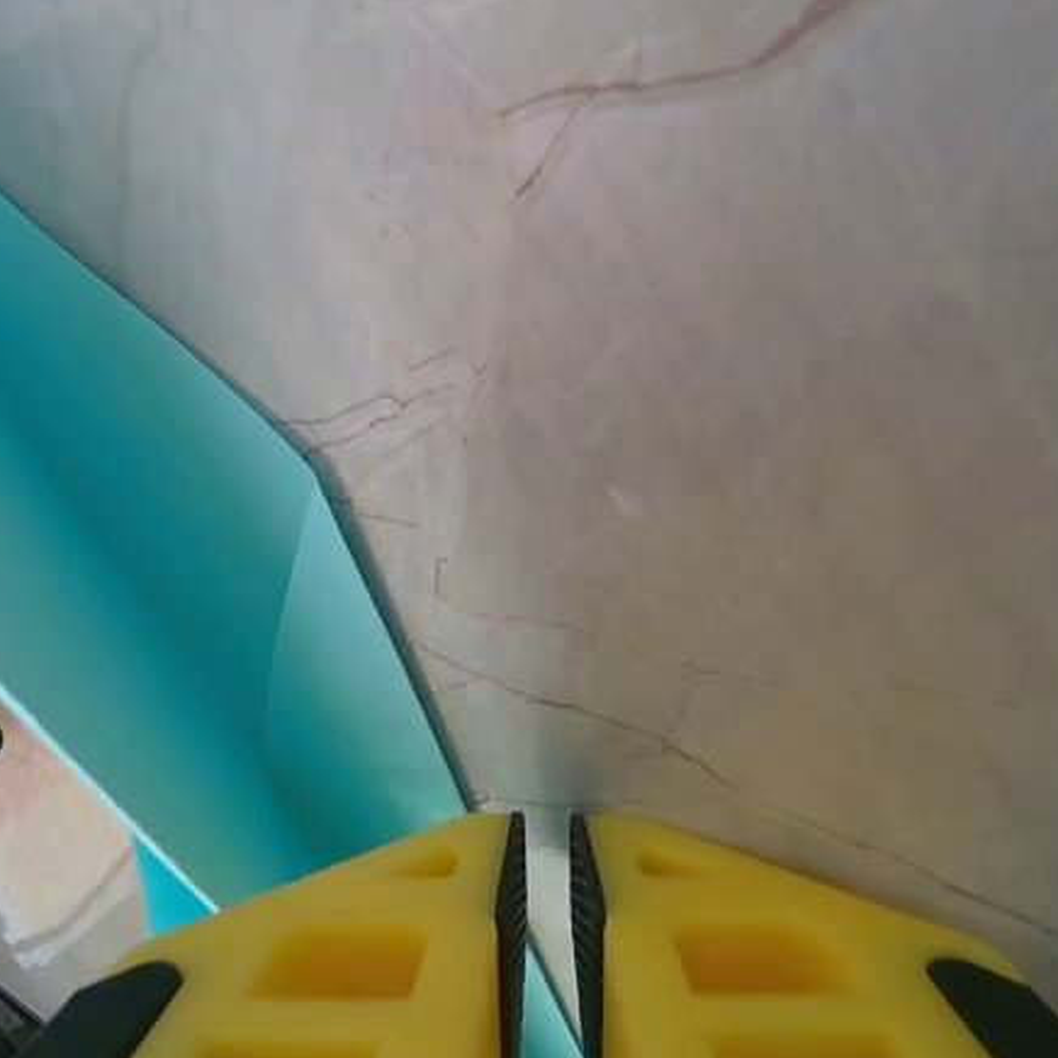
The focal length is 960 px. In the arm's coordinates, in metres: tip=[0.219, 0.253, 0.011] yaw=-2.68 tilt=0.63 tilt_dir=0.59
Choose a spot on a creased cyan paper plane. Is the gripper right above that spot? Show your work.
Creased cyan paper plane: pixel (18, 448)
Spot straight below the gripper: (567, 838)
Offset right in the picture: about -0.073 m
Offset up in the picture: about 0.026 m
Picture right, in the arm's axes = (cos(yaw), sin(yaw)) = (cos(-2.68), sin(-2.68)) = (-0.895, -0.445)
Picture up, in the arm's axes = (-sin(yaw), cos(yaw)) = (0.445, -0.895)
Move = offset right * picture right + offset up * picture up = -0.073 * (-0.895, -0.445) + 0.026 * (0.445, -0.895) = (0.077, 0.009) m
Goal = tip + move = (0.219, 0.253) + (0.077, 0.009) = (0.296, 0.262) m
Distance to move = sqrt(0.077^2 + 0.009^2) = 0.078 m
Lined up (within 0.02 m)? 0.078 >= 0.02, so no
